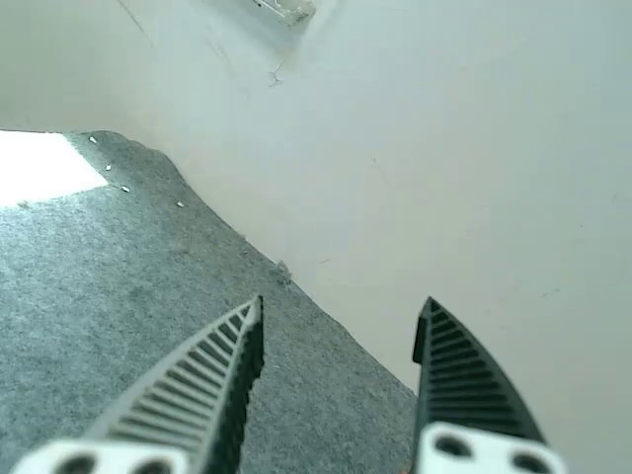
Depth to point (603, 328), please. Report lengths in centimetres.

Depth: 47 cm.

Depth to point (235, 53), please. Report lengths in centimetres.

Depth: 62 cm.

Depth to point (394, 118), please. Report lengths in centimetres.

Depth: 53 cm.

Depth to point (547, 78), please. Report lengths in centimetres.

Depth: 45 cm.

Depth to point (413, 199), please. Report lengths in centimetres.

Depth: 54 cm.

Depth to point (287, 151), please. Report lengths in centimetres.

Depth: 61 cm.

